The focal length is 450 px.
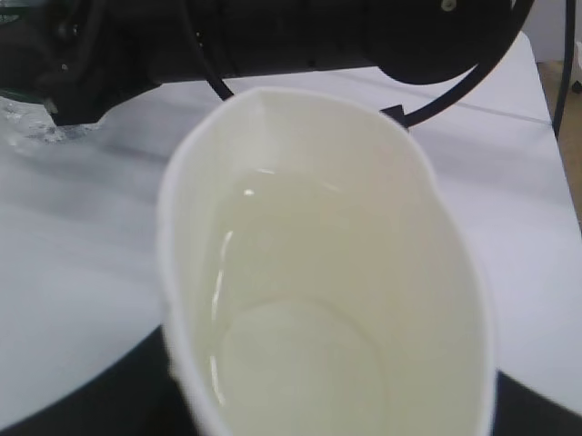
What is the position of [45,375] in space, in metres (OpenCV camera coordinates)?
(-0.096, 0.068, 0.177)

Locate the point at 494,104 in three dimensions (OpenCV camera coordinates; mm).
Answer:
(154, -75, 343)

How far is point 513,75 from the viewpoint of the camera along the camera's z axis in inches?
14.68

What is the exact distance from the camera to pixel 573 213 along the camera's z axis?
27.3 centimetres

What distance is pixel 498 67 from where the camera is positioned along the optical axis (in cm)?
38.0

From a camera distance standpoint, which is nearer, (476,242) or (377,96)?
(476,242)

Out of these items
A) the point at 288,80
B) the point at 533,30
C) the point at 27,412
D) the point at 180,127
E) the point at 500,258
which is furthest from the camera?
the point at 533,30

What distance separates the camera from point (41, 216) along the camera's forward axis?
229mm

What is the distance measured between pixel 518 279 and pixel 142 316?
188mm

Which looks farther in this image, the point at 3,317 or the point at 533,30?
the point at 533,30

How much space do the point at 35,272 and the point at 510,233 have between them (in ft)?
0.811

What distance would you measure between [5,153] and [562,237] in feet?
1.049

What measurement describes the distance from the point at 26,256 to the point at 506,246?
0.246 meters

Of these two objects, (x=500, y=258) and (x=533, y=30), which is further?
(x=533, y=30)

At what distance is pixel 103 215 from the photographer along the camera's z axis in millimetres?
234

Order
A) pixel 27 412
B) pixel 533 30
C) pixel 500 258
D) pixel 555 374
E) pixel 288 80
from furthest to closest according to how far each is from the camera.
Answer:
pixel 533 30
pixel 288 80
pixel 500 258
pixel 555 374
pixel 27 412

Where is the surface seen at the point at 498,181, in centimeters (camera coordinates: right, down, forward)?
(13.1, -1.4, 28.5)

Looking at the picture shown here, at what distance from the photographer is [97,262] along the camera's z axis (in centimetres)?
21.5

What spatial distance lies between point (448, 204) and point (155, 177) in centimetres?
16.8

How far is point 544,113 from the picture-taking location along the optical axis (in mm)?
341

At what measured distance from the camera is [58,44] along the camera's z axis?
19.5 centimetres

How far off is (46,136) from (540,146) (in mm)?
321

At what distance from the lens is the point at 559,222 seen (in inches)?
10.47
